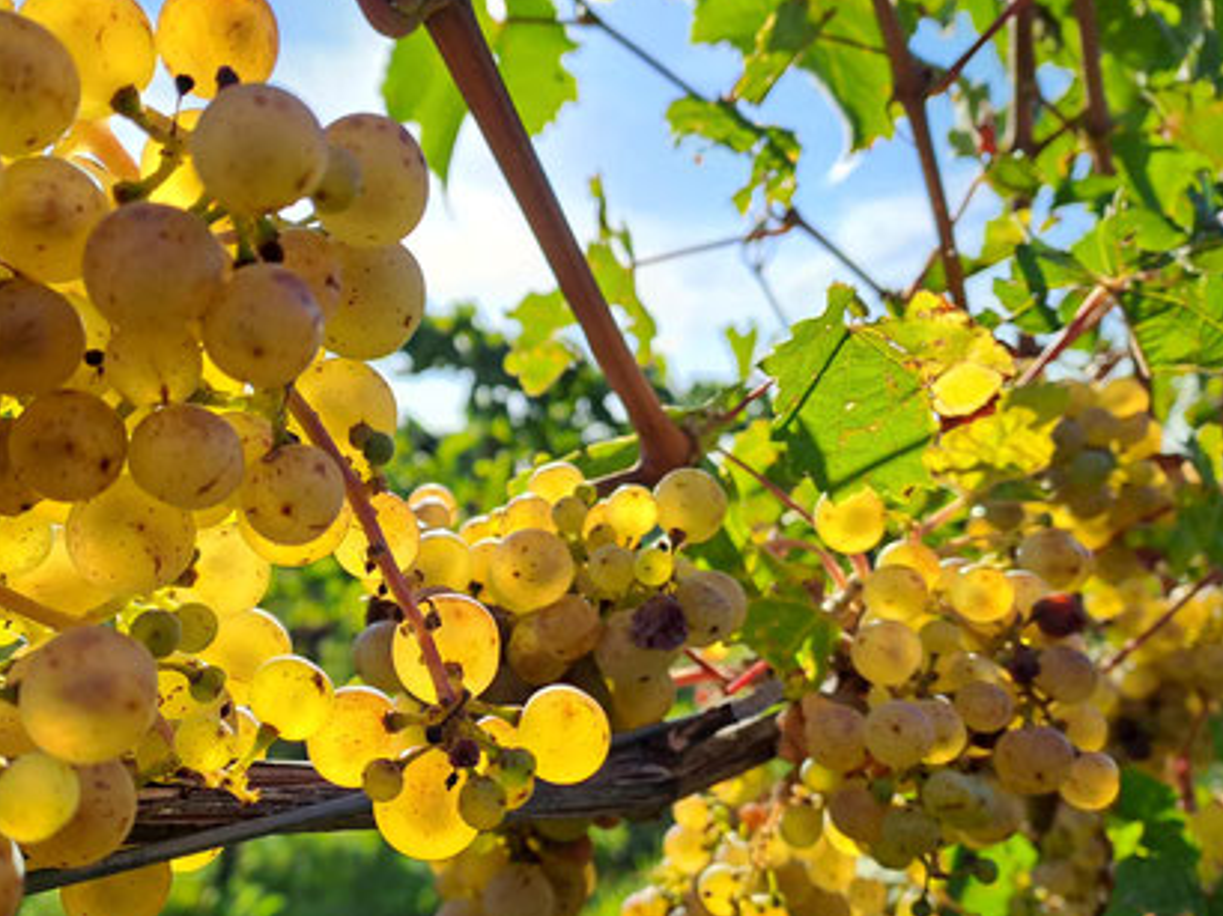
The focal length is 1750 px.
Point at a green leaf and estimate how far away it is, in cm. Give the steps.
Location: (848, 404)
Endpoints: (803, 320), (896, 493)
Size in the image = √((896 - 803)² + (493 - 320)²) = 196 px
Physical size ≈ 3.3 cm
Distance = focal length · physical size / size in the image = 1750 · 3.3 / 196 = 29.5 cm
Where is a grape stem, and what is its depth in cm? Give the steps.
Location: (380, 550)
Endpoints: (293, 392), (454, 705)
Size in the image = √((454 - 293)² + (705 - 392)²) = 352 px
Physical size ≈ 4.1 cm
Distance = focal length · physical size / size in the image = 1750 · 4.1 / 352 = 20.4 cm
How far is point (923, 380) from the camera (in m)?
0.30
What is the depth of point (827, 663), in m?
0.29
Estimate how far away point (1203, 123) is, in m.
0.38
